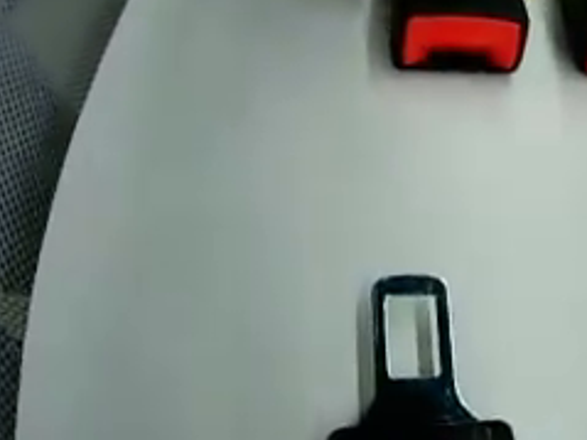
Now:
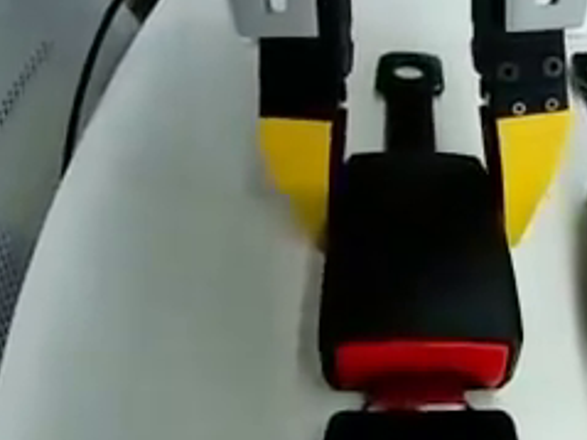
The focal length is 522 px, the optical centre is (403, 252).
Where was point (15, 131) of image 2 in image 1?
out of view
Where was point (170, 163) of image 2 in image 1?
out of view
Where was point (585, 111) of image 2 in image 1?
out of view
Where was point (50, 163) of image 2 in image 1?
out of view
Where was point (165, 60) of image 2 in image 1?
out of view
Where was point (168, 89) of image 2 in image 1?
out of view
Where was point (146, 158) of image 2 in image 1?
out of view
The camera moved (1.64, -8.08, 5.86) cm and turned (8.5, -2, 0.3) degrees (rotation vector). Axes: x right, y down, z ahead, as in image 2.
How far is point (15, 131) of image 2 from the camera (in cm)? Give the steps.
Match in image 1: out of view, so can't triangulate
Depth by eye ≈ 19.3 cm
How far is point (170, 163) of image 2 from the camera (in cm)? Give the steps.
Match in image 1: out of view, so can't triangulate
Depth by eye ≈ 19.8 cm
